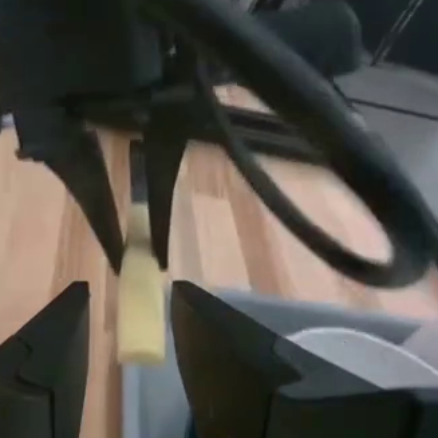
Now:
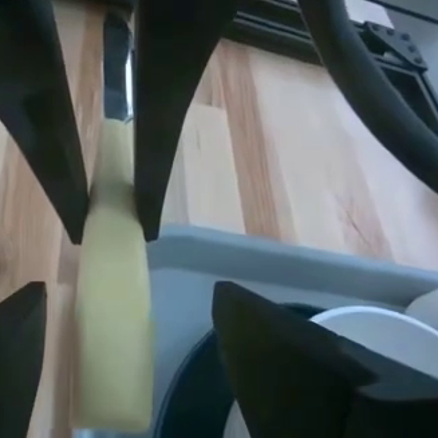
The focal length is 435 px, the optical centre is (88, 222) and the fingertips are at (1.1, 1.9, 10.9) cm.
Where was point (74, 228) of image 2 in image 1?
[115, 263]
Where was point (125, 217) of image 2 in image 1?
[146, 257]
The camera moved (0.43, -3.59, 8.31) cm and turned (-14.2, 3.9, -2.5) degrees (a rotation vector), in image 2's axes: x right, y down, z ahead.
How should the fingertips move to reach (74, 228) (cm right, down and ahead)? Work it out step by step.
Match in image 1: (115, 263)
Lens distortion: small
Without the rotation = (115, 263) rotated by (14.2, -3.9, 2.5) degrees = (86, 155)
Parallax in y = 155 - 228 = -73 px
Pixels from centre = 155 - 222 = -67 px
Depth = (focal length * move down - pixels from centre * move ahead) / parallax = (435 * (-3.59) - (-67) * 8.31) / (-73) = (-1561.65 - (-556.77)) / (-73) = -1004.88 / (-73) = 13.8 cm
Right of the camera = (x - centre x) * depth / focal length = (74 - 88) * 13.8 / 435 = -0.4 cm
Down from the camera = (y - centre y) * depth / focal length = (228 - 222) * 13.8 / 435 = 0.2 cm
From the fingertips = (right, down, depth) - fingertips = (-0.4, 0.2, 13.8) - (1.1, 1.9, 10.9) = (-1.5, -1.7, 2.9) cm
Would the fingertips close on that exact spot? no
